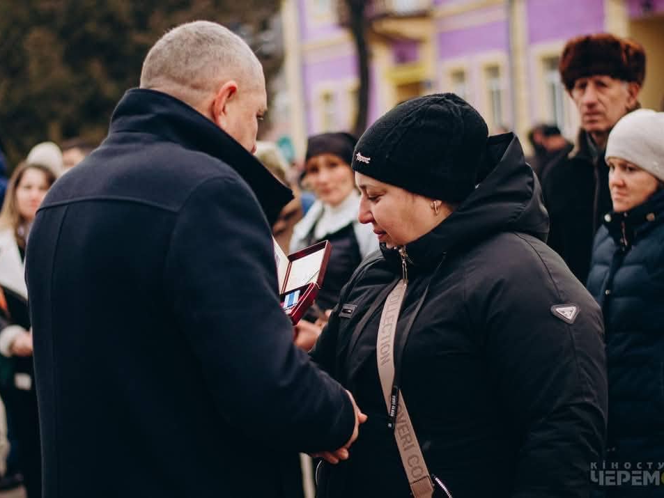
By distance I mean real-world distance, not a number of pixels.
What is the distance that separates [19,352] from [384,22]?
2199 centimetres

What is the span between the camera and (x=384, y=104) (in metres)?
28.2

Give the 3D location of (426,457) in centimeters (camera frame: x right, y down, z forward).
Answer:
(24, 53, 266)

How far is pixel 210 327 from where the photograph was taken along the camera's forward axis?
7.78ft

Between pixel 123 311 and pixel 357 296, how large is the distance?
81cm

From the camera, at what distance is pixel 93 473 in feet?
8.34

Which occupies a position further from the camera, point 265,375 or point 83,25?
point 83,25

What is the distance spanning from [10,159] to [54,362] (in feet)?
66.2

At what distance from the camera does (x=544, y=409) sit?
99.7 inches

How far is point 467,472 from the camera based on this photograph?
263 centimetres

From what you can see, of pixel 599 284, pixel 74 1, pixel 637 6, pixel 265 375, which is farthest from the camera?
pixel 74 1

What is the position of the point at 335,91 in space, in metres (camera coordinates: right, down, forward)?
(0.10, -4.48, 29.94)

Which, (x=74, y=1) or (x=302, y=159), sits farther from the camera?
(x=302, y=159)

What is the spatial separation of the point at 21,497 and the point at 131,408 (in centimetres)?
518

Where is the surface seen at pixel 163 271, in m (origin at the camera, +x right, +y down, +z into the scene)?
(-0.39, 0.05, 2.41)

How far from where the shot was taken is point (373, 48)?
28.4 meters

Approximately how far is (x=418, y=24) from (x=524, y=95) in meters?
4.30

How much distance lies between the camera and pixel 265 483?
8.60ft

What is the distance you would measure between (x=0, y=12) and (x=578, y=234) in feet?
62.3

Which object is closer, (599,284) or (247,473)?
(247,473)

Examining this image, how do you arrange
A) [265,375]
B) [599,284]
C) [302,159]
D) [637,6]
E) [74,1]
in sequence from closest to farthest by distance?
[265,375] < [599,284] < [637,6] < [74,1] < [302,159]

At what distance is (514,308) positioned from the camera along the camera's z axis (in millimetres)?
2577

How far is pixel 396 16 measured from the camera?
25772 mm
